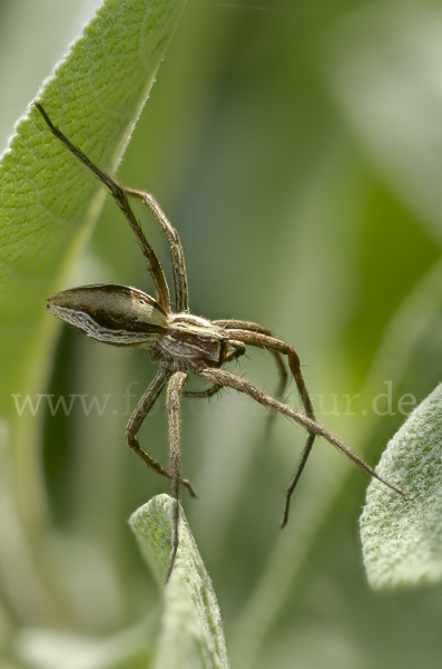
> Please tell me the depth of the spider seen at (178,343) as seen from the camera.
86 mm
